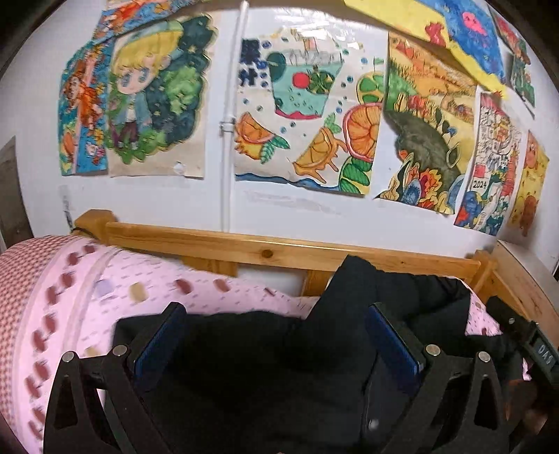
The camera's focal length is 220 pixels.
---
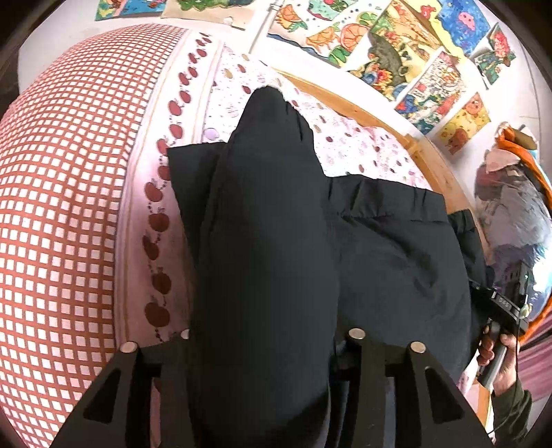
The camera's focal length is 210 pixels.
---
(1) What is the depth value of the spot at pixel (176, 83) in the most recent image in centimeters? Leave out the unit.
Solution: 17.4
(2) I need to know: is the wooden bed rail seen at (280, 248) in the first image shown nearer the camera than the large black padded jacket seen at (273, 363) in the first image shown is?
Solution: no
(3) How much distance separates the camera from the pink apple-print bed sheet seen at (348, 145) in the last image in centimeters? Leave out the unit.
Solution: 40.6
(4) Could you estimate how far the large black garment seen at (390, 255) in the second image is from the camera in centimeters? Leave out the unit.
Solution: 15.3
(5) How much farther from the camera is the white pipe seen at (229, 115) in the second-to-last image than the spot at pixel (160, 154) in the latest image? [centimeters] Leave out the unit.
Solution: 16.1
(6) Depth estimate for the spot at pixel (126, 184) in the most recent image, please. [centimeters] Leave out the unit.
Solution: 13.2
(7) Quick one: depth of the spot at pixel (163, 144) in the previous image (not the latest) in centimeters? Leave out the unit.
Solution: 34.8
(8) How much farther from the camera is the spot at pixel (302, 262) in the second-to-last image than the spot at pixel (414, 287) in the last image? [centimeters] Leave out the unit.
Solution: 26.1
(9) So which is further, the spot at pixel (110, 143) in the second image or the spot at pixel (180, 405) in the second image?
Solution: spot at pixel (110, 143) in the second image
